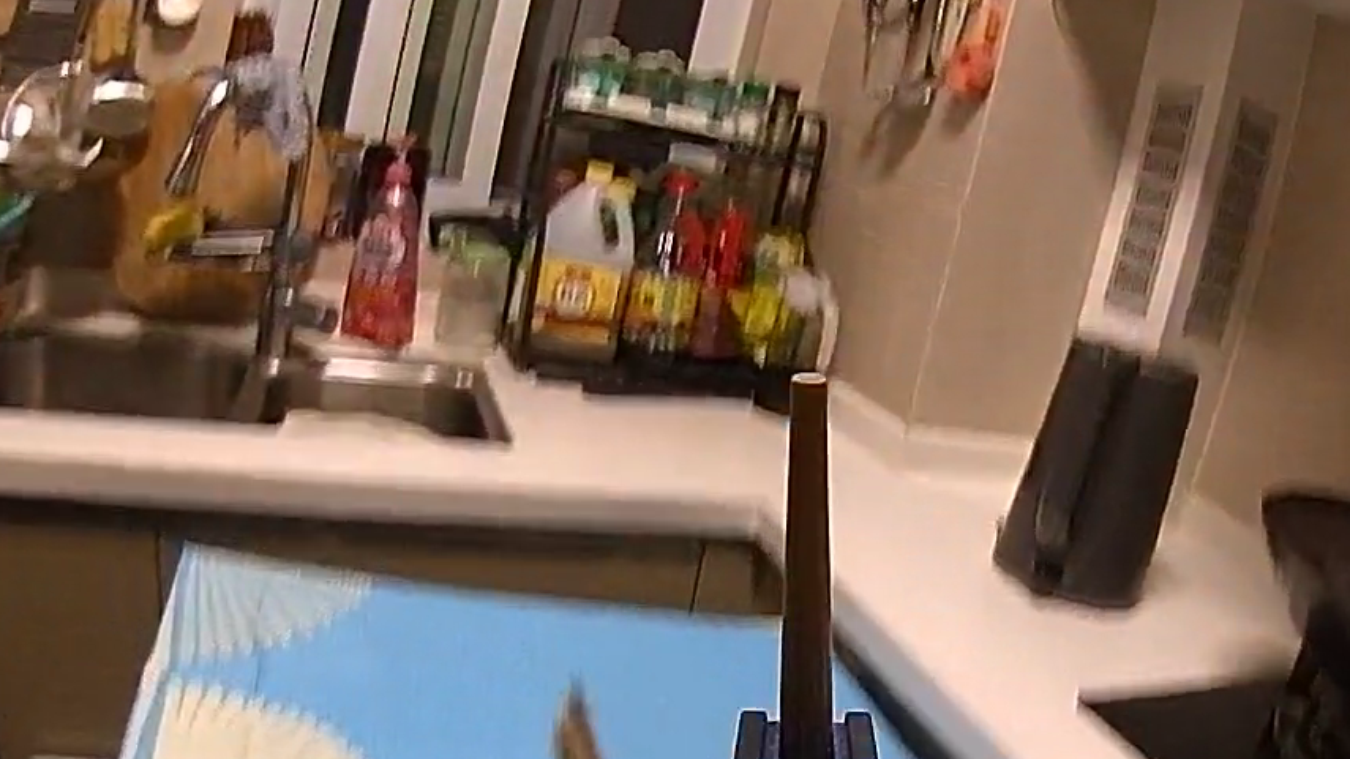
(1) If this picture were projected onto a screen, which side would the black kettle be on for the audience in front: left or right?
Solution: right
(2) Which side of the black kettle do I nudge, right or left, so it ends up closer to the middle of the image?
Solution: right
